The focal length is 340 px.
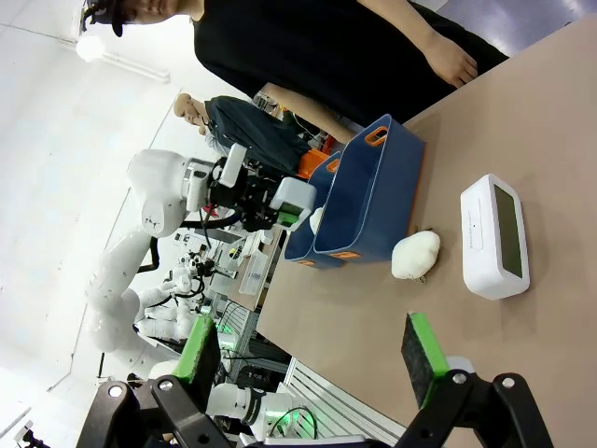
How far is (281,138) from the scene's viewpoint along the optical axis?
2.198m

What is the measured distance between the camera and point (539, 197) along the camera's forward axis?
33.5cm

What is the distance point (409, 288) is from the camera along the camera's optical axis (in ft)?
1.697

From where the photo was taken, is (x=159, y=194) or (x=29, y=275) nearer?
(x=159, y=194)

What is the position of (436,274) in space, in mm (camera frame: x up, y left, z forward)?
(-66, -203, 473)

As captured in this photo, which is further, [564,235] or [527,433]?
[564,235]

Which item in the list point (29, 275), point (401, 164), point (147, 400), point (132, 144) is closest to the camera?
point (147, 400)

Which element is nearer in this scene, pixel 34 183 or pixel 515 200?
pixel 515 200

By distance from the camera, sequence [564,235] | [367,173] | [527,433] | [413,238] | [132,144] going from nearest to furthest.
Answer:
[527,433] < [564,235] < [413,238] < [367,173] < [132,144]

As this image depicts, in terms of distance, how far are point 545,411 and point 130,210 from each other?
16.243ft

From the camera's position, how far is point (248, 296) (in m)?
2.170

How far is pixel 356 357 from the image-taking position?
0.574 meters

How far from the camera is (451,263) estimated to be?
0.450 meters

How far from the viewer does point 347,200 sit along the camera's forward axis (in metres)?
0.750

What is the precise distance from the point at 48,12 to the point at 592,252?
19.205ft

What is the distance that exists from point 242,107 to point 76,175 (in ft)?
11.204

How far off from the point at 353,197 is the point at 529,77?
17.99 inches

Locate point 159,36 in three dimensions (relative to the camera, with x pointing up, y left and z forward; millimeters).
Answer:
(2636, 1912, 3817)

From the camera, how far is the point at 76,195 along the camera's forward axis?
13.295ft

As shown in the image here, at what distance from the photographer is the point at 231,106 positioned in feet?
6.776

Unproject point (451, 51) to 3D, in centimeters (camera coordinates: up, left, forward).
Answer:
(36.1, -30.7, 57.2)

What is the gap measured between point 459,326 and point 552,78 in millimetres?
370

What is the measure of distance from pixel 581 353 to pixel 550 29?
1.902 metres
